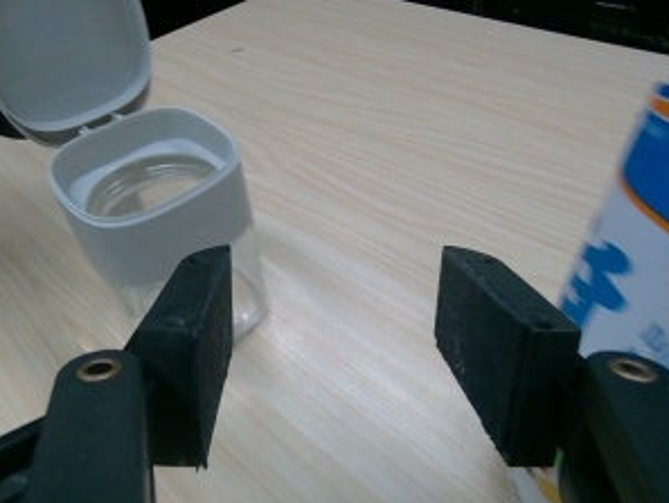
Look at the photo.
**Question:** How far is it from the jar located at column 156, row 208 over to point column 28, row 337?
a: 0.149 metres
b: 0.234 metres
**Answer:** a: 0.149 metres

**Question:** What depth would a depth sensor at the camera report for the jar located at column 156, row 208?
a: 0.060 metres
b: 0.177 metres
c: 0.103 metres
**Answer:** b: 0.177 metres

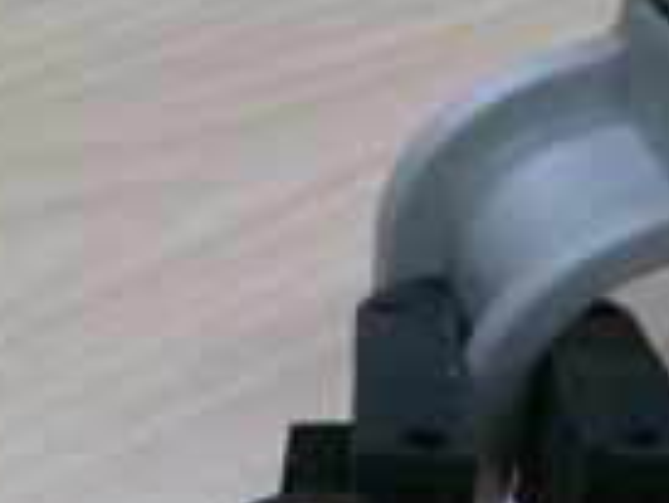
**Question:** How far is it from point column 564, row 471 over to point column 441, row 495 in metres?
**Answer:** 0.013 metres

**Question:** What depth would a depth sensor at the camera report for point column 236, row 432?
a: 0.368 metres
b: 0.088 metres
c: 0.180 metres
d: 0.753 metres
**Answer:** c: 0.180 metres

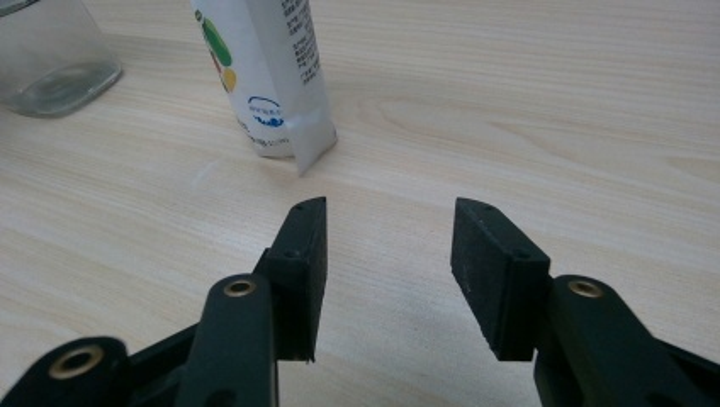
**Question:** How far is it from point column 506, row 280 over to the pouch located at column 267, row 77?
a: 0.121 metres
b: 0.072 metres
c: 0.203 metres
**Answer:** a: 0.121 metres

**Question:** What depth would a depth sensor at the camera report for the pouch located at column 267, row 77?
a: 0.075 metres
b: 0.297 metres
c: 0.590 metres
d: 0.149 metres
**Answer:** d: 0.149 metres

